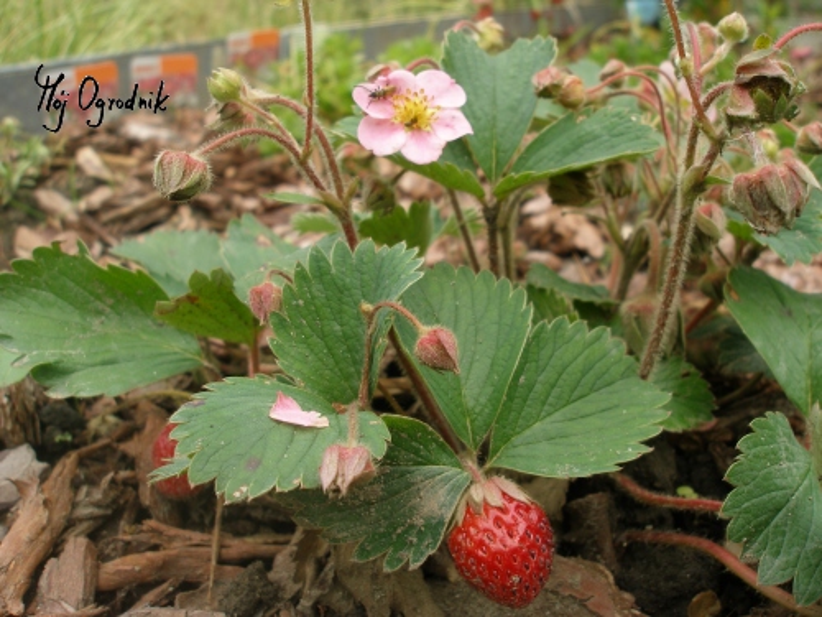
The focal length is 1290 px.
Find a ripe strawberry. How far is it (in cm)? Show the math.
Pixel: (503, 545)
Edge pixels: (487, 481), (520, 607)
Size in pixels = √((520 − 487)² + (607 − 481)²) = 130 px
Physical size ≈ 3.0 cm
Distance from the camera = focal length × physical size / size in pixels = 1290 × 3.0 / 130 = 29.8 cm
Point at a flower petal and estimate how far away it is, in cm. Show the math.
Pixel: (295, 413)
Edge pixels: (273, 405), (327, 425)
Size in pixels = √((327 − 273)² + (425 − 405)²) = 58 px
Physical size ≈ 1.3 cm
Distance from the camera = focal length × physical size / size in pixels = 1290 × 1.3 / 58 = 28.9 cm
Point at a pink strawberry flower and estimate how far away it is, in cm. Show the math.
Pixel: (411, 114)
Edge pixels: (362, 119), (461, 112)
Size in pixels = √((461 − 362)² + (119 − 112)²) = 99 px
Physical size ≈ 2.7 cm
Distance from the camera = focal length × physical size / size in pixels = 1290 × 2.7 / 99 = 35.2 cm
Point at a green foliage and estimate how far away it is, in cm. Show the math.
Pixel: (258, 440)
Edge pixels: (178, 441), (388, 435)
Size in pixels = √((388 − 178)² + (441 − 435)²) = 210 px
Physical size ≈ 4.8 cm
Distance from the camera = focal length × physical size / size in pixels = 1290 × 4.8 / 210 = 29.5 cm
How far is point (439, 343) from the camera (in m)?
0.301
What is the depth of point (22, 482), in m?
0.366
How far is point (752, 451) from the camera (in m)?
0.308
